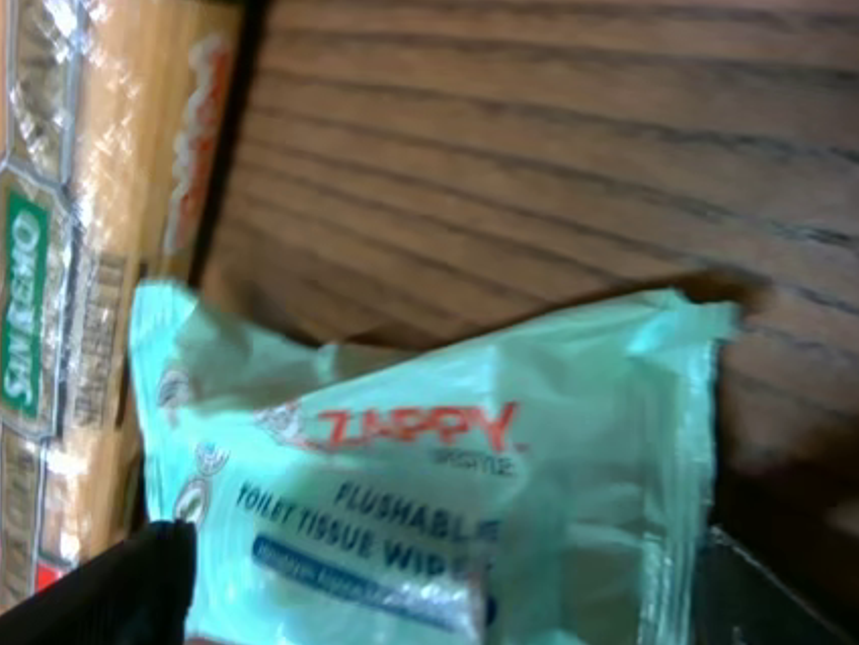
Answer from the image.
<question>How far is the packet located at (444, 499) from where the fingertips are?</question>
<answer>0.013 m</answer>
